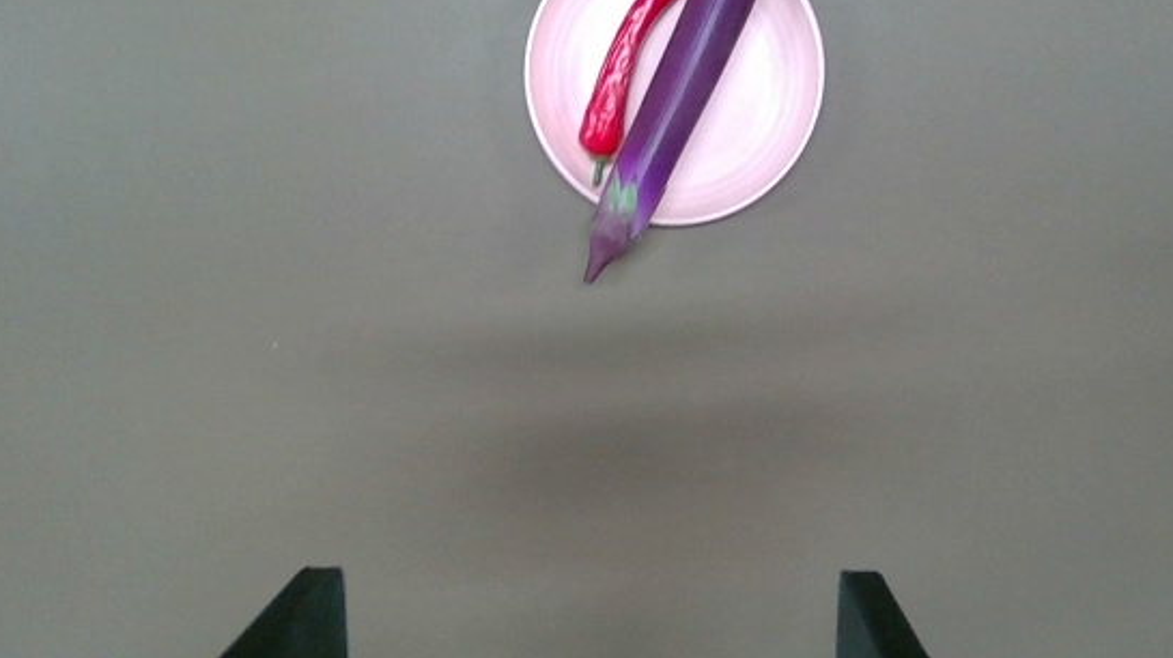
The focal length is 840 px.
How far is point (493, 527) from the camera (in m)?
0.624
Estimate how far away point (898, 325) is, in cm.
59.9
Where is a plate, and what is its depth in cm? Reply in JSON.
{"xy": [754, 130], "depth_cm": 57.0}
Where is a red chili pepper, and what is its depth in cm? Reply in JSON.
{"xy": [605, 115], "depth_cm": 55.1}
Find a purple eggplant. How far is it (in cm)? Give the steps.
Pixel: (719, 1)
Edges: (648, 86), (703, 111)
Size in the image = sqrt((703 - 648)**2 + (111 - 86)**2) = 60 px
Actual size ~ 3.8 cm
Distance from the camera = focal length * actual size / size in the image = 840 * 3.8 / 60 = 53.2 cm
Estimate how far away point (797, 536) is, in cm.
62.3
